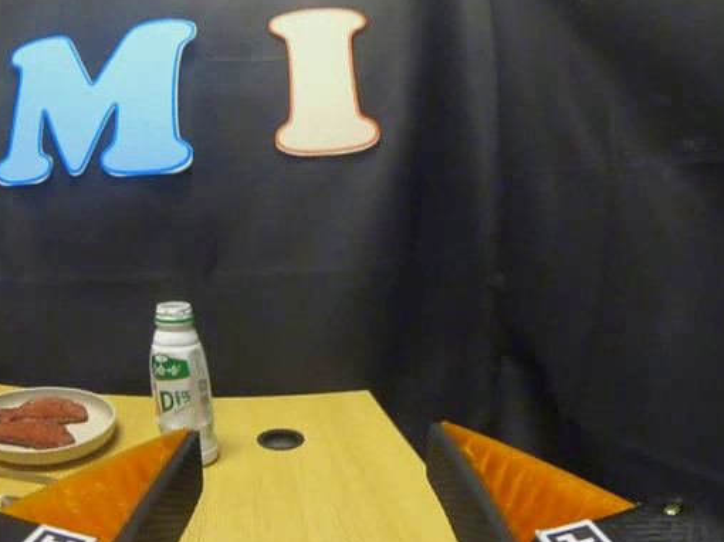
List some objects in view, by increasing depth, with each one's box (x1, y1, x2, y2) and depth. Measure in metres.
- white bottle: [150, 301, 219, 464], 0.407 m
- colorful letter: [268, 9, 380, 156], 0.694 m

